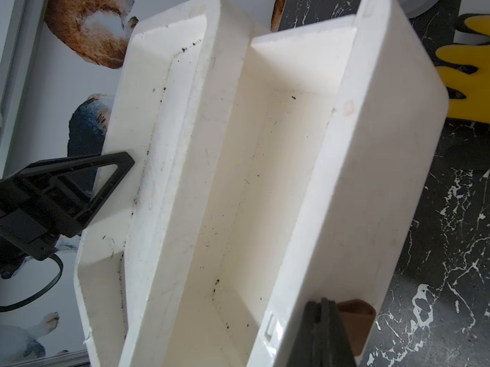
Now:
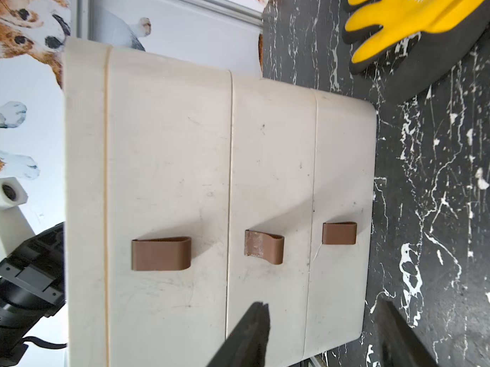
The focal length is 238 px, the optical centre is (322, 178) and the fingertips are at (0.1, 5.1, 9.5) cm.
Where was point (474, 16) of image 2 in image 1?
out of view
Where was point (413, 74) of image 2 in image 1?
[485, 156]
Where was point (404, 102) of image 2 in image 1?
[459, 168]
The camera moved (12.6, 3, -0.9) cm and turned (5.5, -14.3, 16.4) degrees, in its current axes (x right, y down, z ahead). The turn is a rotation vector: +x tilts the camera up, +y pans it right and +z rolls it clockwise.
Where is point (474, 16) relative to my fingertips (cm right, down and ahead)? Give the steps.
Match in image 1: out of view, so can't triangulate
Estimated depth ~ 16.3 cm
Right of the camera ~ 10.5 cm
Down from the camera ~ -10.4 cm
Offset = (right, down, depth) - fingertips = (10.5, -10.4, 16.3) - (0.1, 5.1, 9.5) = (10.4, -15.5, 6.8) cm
Between the fingers? no
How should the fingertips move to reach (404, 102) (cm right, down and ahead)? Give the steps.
Match in image 1: (459, 168)
Lens distortion: small
Without the rotation = (459, 168) rotated by (-5.5, 14.3, -16.4) degrees = (544, 136)
Shift in x = 544 - 404 = 140 px
Pixels from centre = 544 - 322 = 222 px
Depth = (focal length * move right - pixels from centre * move ahead) / shift = (238 * 12.6 - 222 * (-0.9)) / 140 = (2998.8 - (-199.8)) / 140 = 3198.6 / 140 = 22.8 cm
Right of the camera ~ 7.9 cm
Down from the camera ~ -6.8 cm
Offset = (right, down, depth) - fingertips = (7.9, -6.8, 22.8) - (0.1, 5.1, 9.5) = (7.8, -11.9, 13.3) cm
Between the fingers? no
